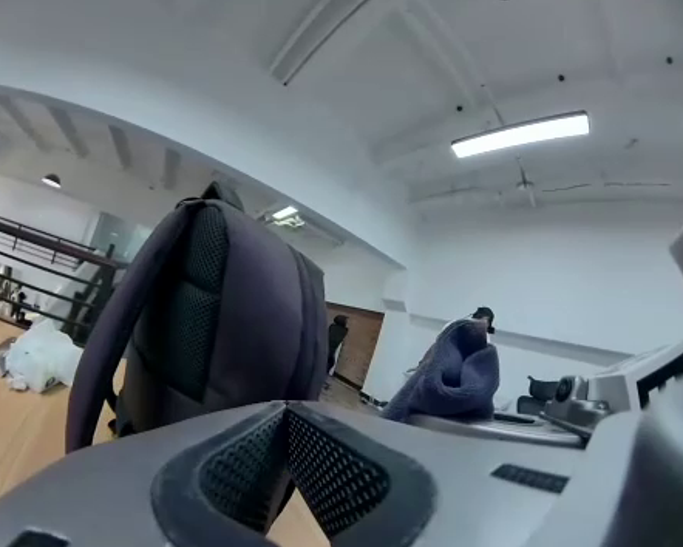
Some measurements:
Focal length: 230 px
Estimate the distance from the camera to the point at (x=462, y=223). Report lengths in meters. Roughly is fine.
Answer: 3.4 metres
What's the straight distance from the point at (x=391, y=312) over to the point at (x=462, y=223) in meters? Roughly is fine.
Answer: 1.7 metres
how far is the point at (x=402, y=192) from the point at (x=357, y=212) in real life
Report lengths in meters. Roughly is fine.
Answer: 1.0 metres
Depth-wise, which is further back, the point at (x=138, y=214) or the point at (x=456, y=180)?
Answer: the point at (x=138, y=214)
